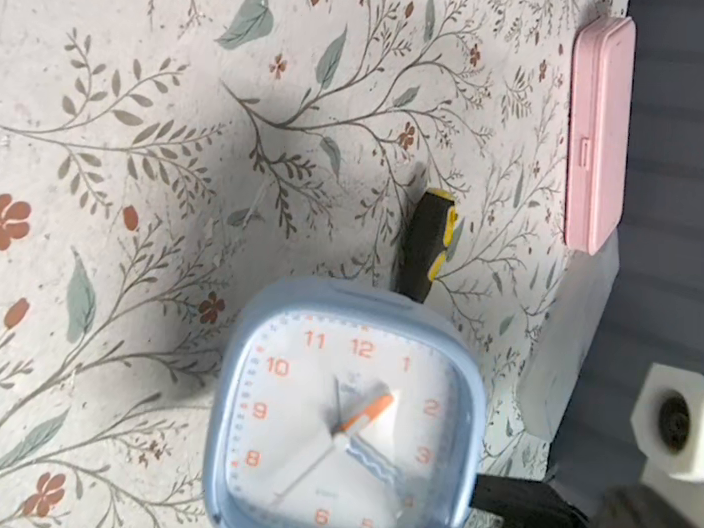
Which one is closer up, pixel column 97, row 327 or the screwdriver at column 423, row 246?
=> Pixel column 97, row 327
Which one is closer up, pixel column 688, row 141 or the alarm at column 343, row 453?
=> The alarm at column 343, row 453
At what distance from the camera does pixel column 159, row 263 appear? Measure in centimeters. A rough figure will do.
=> 25 centimeters
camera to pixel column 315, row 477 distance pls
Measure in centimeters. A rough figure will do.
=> 24 centimeters
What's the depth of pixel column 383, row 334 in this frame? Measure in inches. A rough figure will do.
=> 9 inches
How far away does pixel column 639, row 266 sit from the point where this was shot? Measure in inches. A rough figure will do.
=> 30 inches
